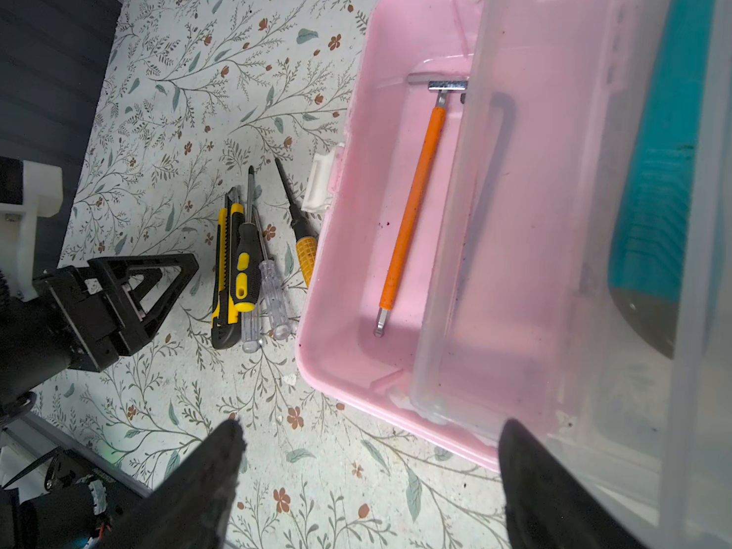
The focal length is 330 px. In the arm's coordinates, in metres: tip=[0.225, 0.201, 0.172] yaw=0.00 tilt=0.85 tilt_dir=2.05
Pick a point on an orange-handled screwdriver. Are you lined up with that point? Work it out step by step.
Orange-handled screwdriver: pixel (445, 86)
Spot straight below the gripper: (433, 404)
Offset right in the picture ≈ -0.002 m
Offset up in the picture ≈ 0.216 m
Picture right, in the arm's axes = (cos(yaw), sin(yaw)) = (cos(0.00), sin(0.00)) = (1.000, 0.000)
Picture up, in the arm's axes = (-sin(yaw), cos(yaw)) = (0.000, 1.000)
Move = offset right · picture right + offset up · picture up = -0.002 · (1.000, 0.000) + 0.216 · (0.000, 1.000) = (-0.002, 0.216) m
Target = tip + move = (0.225, 0.201) + (-0.002, 0.216) = (0.223, 0.417) m
Distance to move = √((-0.002)² + 0.216²) = 0.216 m
Lined up (within 0.02 m)? 0.216 ≥ 0.02, so no
